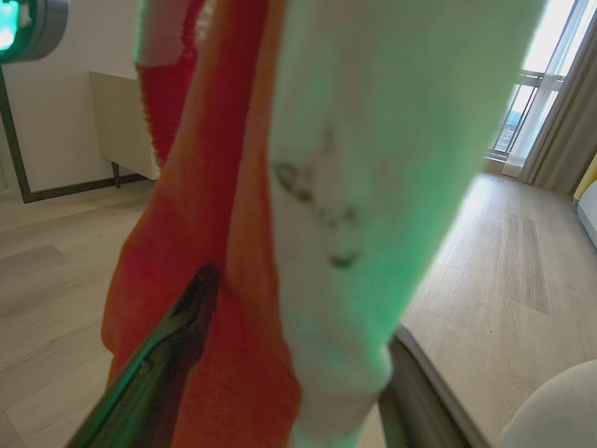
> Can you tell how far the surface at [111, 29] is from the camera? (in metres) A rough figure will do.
roughly 1.22 m
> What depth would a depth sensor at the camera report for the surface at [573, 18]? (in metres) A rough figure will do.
roughly 2.57 m
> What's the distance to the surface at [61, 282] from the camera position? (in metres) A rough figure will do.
roughly 0.83 m
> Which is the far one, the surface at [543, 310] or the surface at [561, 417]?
the surface at [543, 310]
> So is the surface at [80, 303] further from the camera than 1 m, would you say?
nope
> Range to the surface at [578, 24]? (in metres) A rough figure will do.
roughly 2.56 m
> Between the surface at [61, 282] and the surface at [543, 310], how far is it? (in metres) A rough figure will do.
roughly 1.55 m
